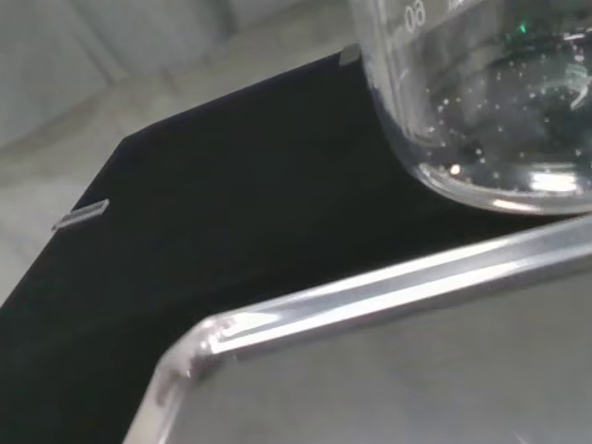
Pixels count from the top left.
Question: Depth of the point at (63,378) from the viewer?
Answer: Roughly 396 millimeters.

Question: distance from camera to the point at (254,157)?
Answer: Around 534 millimeters.

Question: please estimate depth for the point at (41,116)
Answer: The point at (41,116) sits about 980 millimeters away.

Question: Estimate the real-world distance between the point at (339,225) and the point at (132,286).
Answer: 134 millimeters or so.

